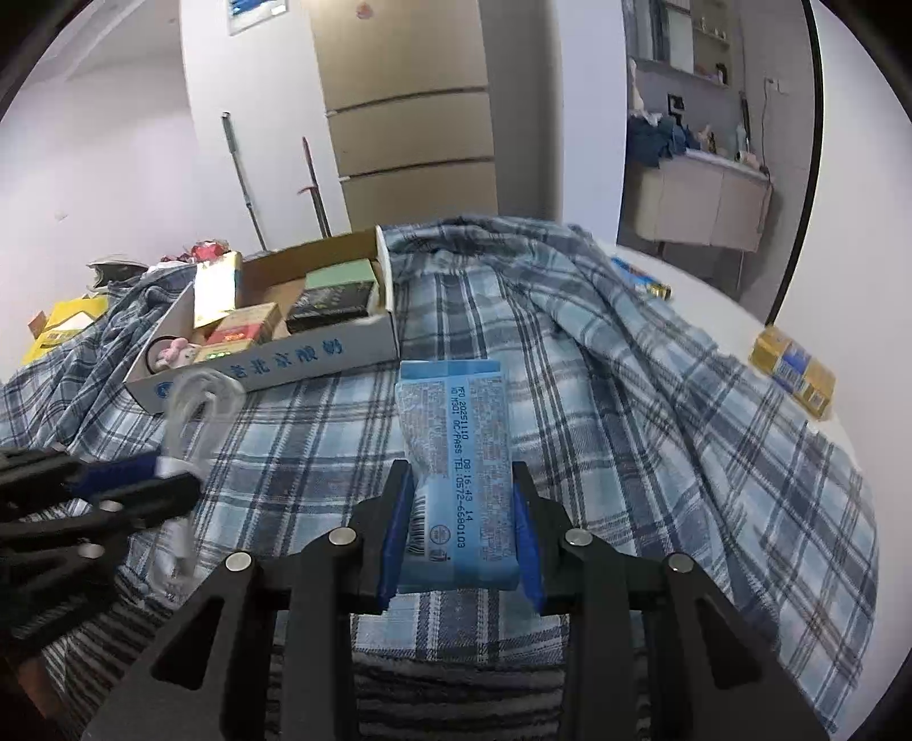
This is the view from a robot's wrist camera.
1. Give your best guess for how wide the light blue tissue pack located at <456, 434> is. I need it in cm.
3.0
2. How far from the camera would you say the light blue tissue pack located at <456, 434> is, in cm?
10.8
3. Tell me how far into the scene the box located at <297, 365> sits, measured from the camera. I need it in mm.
225
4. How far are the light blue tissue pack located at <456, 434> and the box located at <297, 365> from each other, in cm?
16.2
